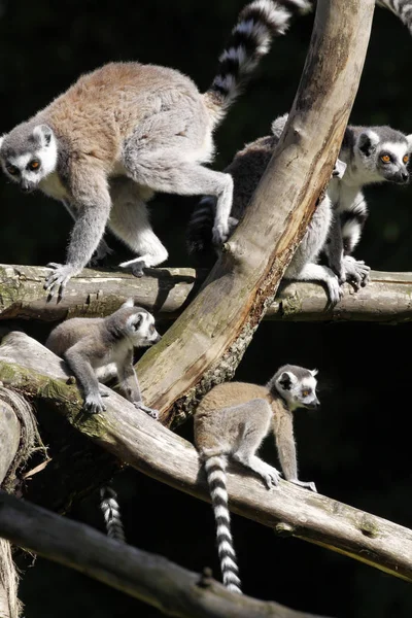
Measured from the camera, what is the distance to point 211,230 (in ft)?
32.6

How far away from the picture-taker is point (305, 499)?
713 centimetres

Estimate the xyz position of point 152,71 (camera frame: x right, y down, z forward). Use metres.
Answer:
(-0.32, -1.43, 10.28)

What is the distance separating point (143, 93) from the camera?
390 inches

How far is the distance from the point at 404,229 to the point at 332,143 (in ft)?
17.3

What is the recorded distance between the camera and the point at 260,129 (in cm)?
1411

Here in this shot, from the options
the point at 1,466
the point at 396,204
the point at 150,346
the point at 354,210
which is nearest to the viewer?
the point at 1,466

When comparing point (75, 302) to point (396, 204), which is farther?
point (396, 204)

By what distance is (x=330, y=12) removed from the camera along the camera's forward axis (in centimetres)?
770

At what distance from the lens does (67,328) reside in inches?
316

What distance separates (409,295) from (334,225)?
2.51 ft

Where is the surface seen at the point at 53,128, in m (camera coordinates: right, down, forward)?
(-0.88, -1.04, 9.84)

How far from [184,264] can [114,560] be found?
10.7 meters

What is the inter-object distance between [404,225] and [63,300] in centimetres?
543

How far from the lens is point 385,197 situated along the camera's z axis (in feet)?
45.0

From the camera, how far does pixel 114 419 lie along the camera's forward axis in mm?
7043

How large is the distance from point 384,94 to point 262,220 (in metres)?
6.04

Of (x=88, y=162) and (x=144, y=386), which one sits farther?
(x=88, y=162)

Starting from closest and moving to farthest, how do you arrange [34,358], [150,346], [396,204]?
[34,358]
[150,346]
[396,204]

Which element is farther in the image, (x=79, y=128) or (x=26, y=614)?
(x=26, y=614)

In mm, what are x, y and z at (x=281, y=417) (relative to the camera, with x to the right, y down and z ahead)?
(382, 548, 8602)

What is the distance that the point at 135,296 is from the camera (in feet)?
29.0

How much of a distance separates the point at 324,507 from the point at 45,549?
3097mm
